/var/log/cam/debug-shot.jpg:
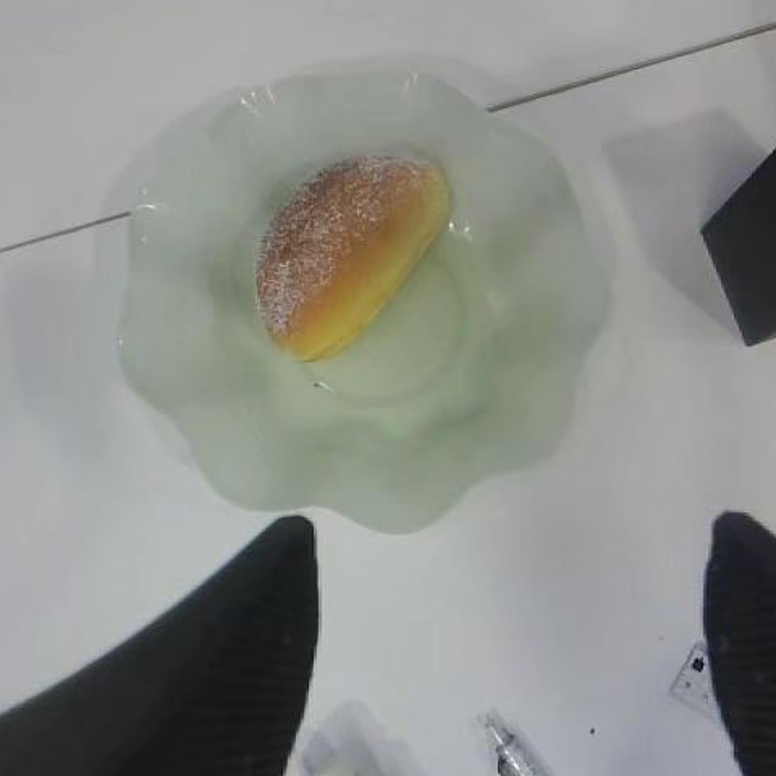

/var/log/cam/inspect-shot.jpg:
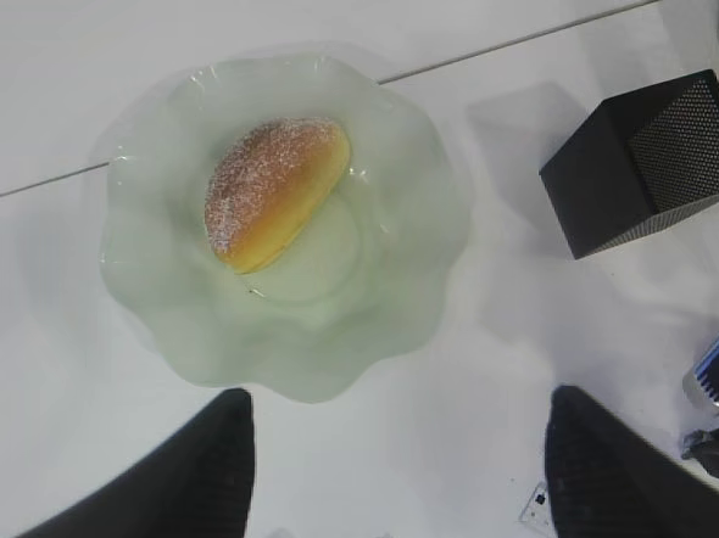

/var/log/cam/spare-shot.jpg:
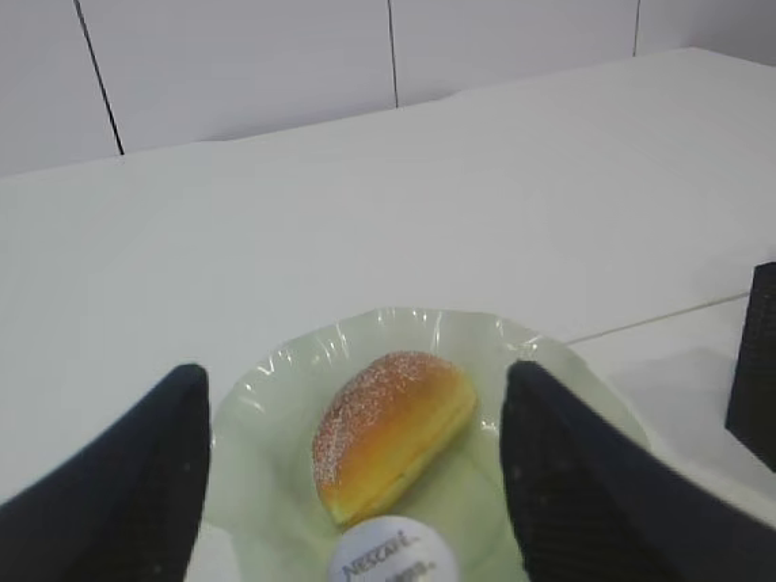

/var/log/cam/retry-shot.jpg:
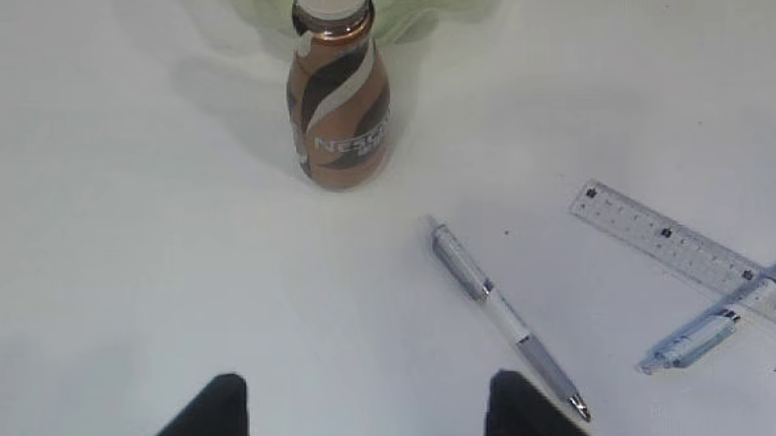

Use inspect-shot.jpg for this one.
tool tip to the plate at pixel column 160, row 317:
10.5 in
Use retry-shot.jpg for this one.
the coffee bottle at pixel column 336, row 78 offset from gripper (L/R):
0.5 in to the left
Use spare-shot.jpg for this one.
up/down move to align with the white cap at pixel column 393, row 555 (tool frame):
2.0 in down
